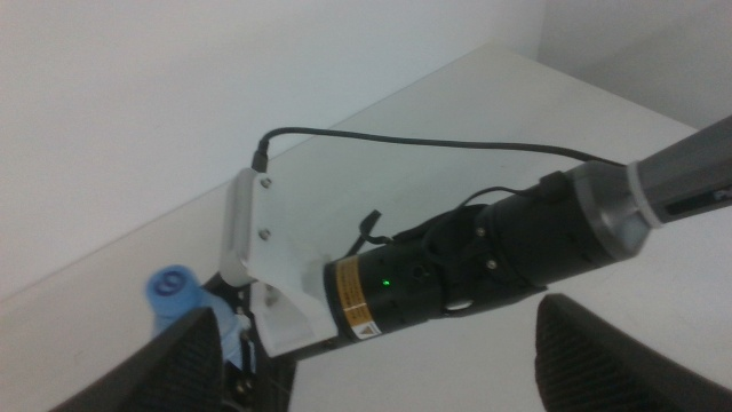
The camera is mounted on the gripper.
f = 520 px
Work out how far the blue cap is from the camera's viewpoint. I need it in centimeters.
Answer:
About 32.6 cm.
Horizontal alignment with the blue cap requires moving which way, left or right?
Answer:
Left.
